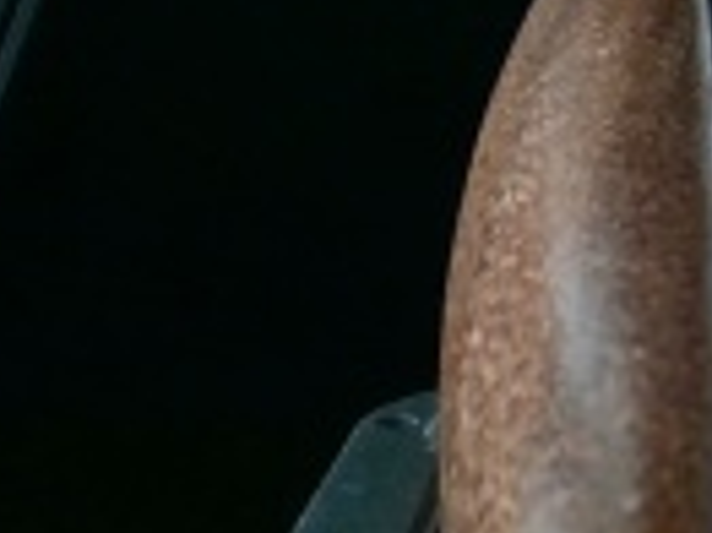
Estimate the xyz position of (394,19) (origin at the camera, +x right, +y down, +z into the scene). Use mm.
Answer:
(43, -237, 1199)

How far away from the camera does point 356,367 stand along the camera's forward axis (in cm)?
122.6

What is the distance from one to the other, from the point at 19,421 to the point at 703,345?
1.127m

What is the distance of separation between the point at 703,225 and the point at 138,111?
109.8 centimetres

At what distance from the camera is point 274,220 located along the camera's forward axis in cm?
118.6

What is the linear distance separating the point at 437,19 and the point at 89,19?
1.045ft

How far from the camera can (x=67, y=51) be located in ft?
3.654

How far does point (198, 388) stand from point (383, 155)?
0.945 ft

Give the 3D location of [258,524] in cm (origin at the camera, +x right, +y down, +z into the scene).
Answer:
(-9.4, 25.9, 121.3)

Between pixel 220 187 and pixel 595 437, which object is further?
pixel 220 187

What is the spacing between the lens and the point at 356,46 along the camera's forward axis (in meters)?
1.189

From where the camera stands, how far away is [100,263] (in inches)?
44.98

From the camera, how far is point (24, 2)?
109.2 cm

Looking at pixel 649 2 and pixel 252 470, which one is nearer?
pixel 649 2

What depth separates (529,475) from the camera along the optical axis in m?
0.063

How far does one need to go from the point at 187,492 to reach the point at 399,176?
37.1 cm

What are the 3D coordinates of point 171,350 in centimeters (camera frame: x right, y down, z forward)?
(-16.5, 8.2, 117.1)

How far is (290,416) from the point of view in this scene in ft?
3.977

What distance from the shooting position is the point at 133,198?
45.05 inches

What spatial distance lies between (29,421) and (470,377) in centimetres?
111.9
